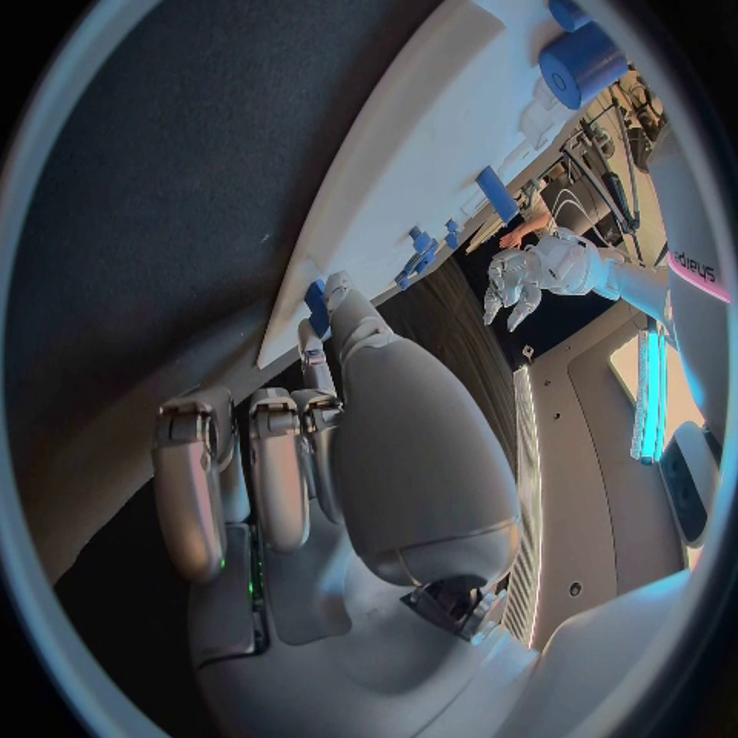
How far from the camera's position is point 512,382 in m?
2.167

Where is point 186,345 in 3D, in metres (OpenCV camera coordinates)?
(-0.091, -0.010, 0.084)

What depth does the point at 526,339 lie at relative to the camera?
216.2 centimetres

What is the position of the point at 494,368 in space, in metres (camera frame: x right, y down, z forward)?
(1.326, -0.005, 1.838)

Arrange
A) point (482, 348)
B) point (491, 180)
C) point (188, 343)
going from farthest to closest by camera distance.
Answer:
1. point (482, 348)
2. point (491, 180)
3. point (188, 343)

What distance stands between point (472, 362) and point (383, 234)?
1682 millimetres

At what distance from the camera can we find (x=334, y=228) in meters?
0.083

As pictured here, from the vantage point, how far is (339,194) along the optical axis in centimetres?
7.2

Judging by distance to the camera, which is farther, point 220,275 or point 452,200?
point 452,200

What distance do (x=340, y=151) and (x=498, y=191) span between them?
0.126 meters

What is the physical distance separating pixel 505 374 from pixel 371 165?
8.384 ft

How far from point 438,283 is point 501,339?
53.51 inches

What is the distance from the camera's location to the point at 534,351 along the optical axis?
2.150 meters

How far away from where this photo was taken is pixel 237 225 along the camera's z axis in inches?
2.38

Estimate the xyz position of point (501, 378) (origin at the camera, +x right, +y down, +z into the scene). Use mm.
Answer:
(1478, 86, 1903)

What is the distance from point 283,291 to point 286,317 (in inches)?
1.15

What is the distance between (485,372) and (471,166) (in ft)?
6.050

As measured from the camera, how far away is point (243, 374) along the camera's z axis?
0.179 meters

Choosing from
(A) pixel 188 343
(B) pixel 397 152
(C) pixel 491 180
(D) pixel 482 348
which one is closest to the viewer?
(B) pixel 397 152

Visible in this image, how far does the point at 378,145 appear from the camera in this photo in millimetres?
56

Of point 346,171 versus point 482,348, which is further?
point 482,348

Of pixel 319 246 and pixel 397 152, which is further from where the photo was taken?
pixel 319 246

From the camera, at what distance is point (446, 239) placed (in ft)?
1.046
